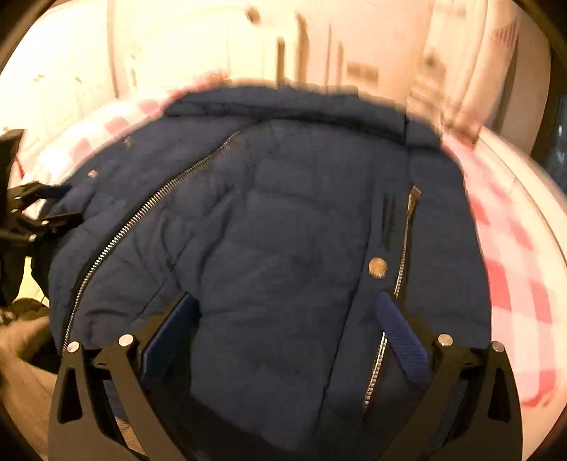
Q1. Pixel column 408, row 196 or pixel column 413, row 231: which one is nearer the camera?
[A] pixel column 413, row 231
[B] pixel column 408, row 196
A1. A

Q2. Distance of pixel column 436, row 118 from the lens?
[A] 63 cm
[B] 94 cm
A2. A

Q3. Find the distance between pixel column 294, row 322 and the camera.
[A] 20 cm
[B] 3 cm
[C] 6 cm
[D] 10 cm
A3. D

Q4. Depth estimate for pixel column 263, row 61, please.
[A] 48 cm
[B] 387 cm
[C] 97 cm
[D] 193 cm
A4. C

